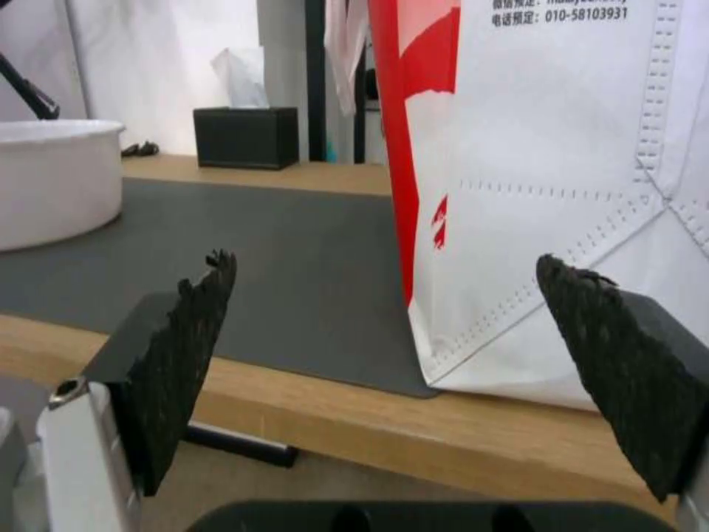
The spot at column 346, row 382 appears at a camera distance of 26 cm.
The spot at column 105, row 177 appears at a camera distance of 46 cm.
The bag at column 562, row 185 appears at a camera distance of 20 cm.
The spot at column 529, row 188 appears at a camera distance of 20 cm.
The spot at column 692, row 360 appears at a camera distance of 8 cm.
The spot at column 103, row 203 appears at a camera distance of 47 cm.
